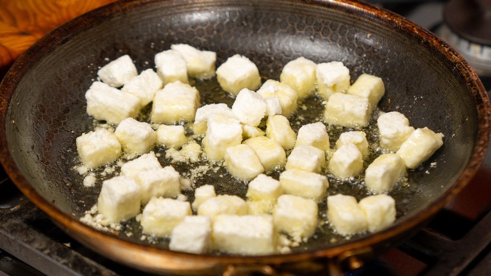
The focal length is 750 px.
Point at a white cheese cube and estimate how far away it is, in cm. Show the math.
Position in the image: (244, 234)
Edges: (213, 232), (274, 236)
Size in the image = √((274 − 213)² + (236 − 232)²) = 61 px
Physical size ≈ 3.0 cm
Distance from the camera = focal length × physical size ÷ size in the image = 750 × 3.0 ÷ 61 = 36.9 cm
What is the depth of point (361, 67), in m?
0.50
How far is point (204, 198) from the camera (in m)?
0.40
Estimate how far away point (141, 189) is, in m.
0.40
